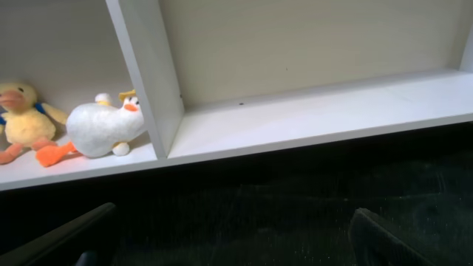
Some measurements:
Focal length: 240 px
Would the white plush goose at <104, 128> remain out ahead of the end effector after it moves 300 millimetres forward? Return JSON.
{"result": false}

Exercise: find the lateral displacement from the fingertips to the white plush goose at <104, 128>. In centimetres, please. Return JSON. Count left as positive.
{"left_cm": 18.6}

